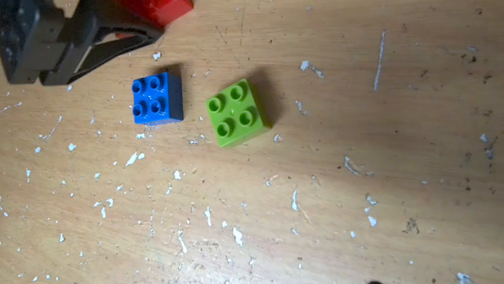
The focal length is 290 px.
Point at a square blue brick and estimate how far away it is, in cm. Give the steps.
Location: (155, 99)
Edges: (133, 99), (182, 97)
Span in pixels = √((182 − 133)² + (99 − 97)²) = 49 px
Physical span ≈ 3.6 cm
Depth = focal length × physical span ÷ span in pixels = 290 × 3.6 ÷ 49 = 21.3 cm
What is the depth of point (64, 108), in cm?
28.3
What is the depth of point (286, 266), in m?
0.18
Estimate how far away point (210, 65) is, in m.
0.22
